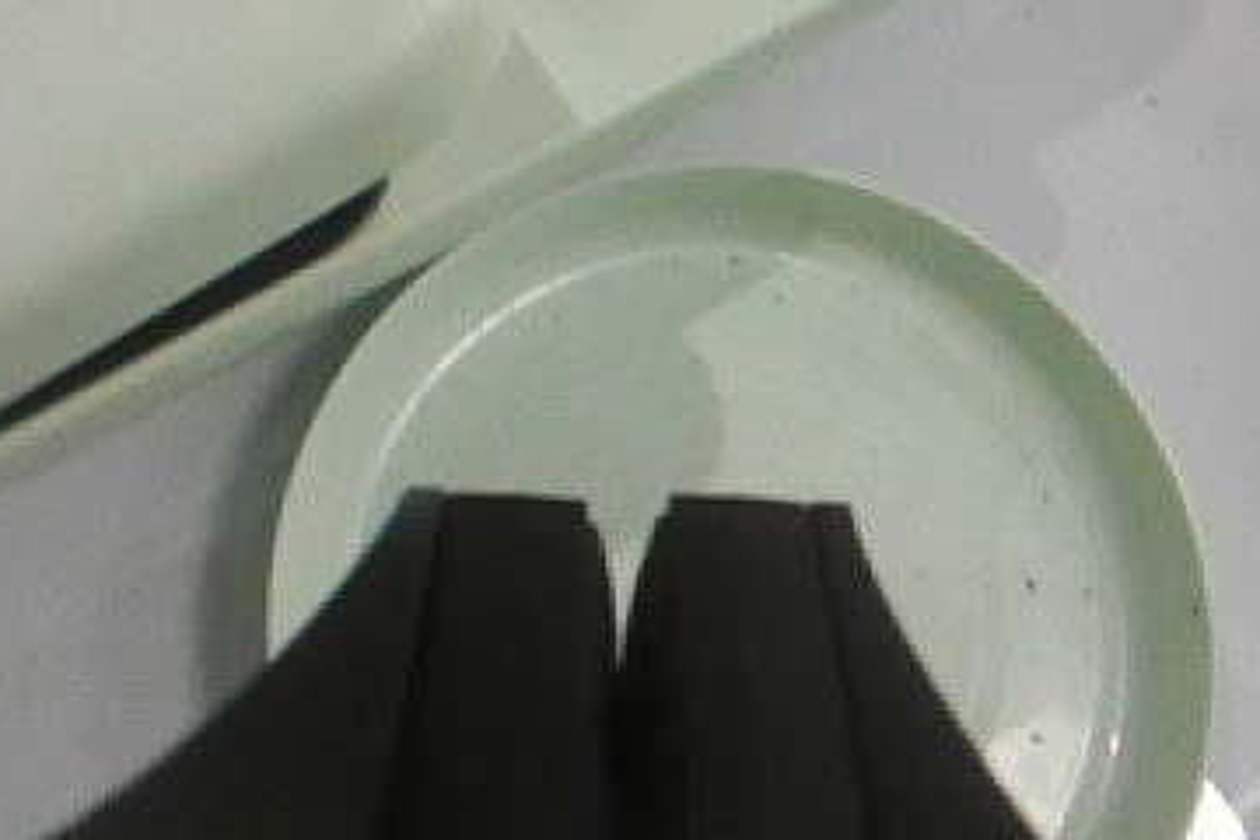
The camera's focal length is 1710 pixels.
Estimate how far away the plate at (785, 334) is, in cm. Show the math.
Real size ≈ 17.8 cm
Edges: (363, 343), (1210, 637)
Size in the image = sqrt((1210 - 363)^2 + (637 - 343)^2) = 897 px
Depth = focal length * real size / size in the image = 1710 * 17.8 / 897 = 33.9 cm
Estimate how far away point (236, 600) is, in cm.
33.4
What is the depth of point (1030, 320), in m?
0.36
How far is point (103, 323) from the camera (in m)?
0.26
